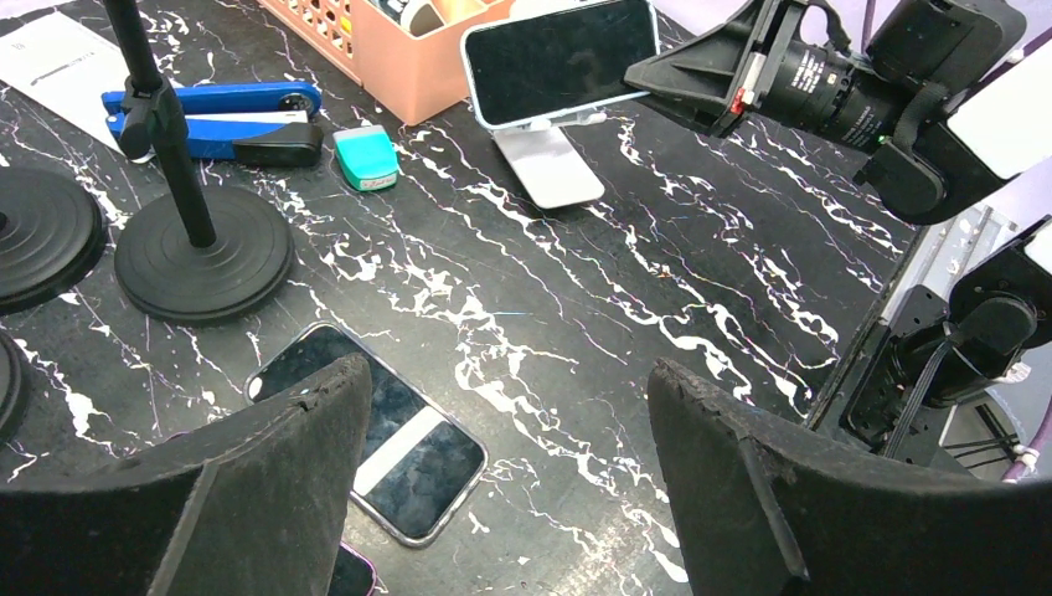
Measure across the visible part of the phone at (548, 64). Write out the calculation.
Real span ≈ 15.3 cm
Endpoints: (467, 82), (658, 41)
Span in pixels = sqrt((658 - 467)^2 + (82 - 41)^2) = 195 px
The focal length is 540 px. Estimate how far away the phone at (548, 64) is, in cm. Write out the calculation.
Depth = focal length * real span / span in pixels = 540 * 15.3 / 195 = 42.4 cm
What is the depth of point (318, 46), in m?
0.507
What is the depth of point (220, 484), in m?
0.074
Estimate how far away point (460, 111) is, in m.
0.508
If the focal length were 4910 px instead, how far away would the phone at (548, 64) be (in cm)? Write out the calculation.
Depth = focal length * real span / span in pixels = 4910 * 15.3 / 195 = 385.2 cm
